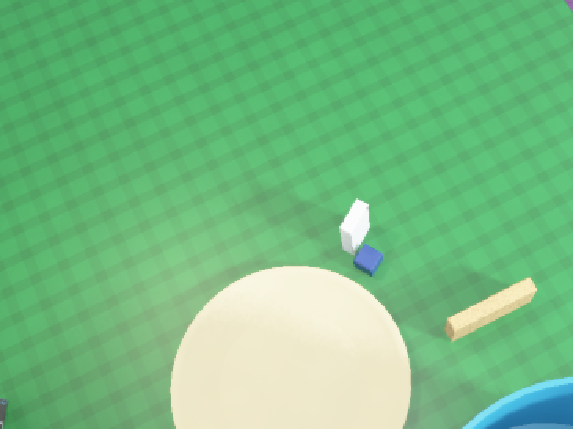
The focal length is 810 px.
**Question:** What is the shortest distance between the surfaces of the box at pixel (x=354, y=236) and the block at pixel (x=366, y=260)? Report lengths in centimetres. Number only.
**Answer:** 0.6

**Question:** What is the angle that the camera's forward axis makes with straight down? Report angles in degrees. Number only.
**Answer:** 23

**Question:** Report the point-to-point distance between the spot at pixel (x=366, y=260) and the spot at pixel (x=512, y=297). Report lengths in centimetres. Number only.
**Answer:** 12.6

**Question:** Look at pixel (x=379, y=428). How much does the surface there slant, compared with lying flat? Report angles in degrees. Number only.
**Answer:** 22

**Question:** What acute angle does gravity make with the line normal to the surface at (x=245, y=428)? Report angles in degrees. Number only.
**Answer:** 0

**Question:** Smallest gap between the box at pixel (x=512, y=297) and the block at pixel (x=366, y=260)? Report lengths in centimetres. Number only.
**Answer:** 7.7

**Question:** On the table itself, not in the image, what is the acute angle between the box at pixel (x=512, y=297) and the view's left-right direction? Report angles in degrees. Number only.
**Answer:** 24

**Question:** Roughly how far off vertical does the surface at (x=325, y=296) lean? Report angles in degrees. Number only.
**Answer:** 70

